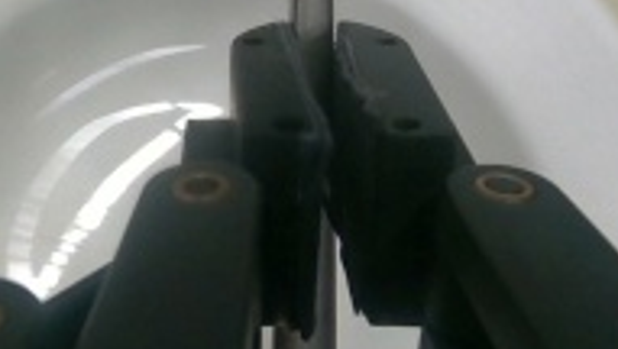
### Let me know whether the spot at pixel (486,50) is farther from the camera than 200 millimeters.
No.

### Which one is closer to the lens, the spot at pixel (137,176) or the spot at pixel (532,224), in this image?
The spot at pixel (532,224).

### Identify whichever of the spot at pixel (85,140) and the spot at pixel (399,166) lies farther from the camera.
The spot at pixel (85,140).

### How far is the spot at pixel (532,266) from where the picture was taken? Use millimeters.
69 millimeters.

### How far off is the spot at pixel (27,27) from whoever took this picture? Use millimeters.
149 millimeters.

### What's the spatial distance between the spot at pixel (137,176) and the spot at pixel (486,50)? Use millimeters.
86 millimeters.

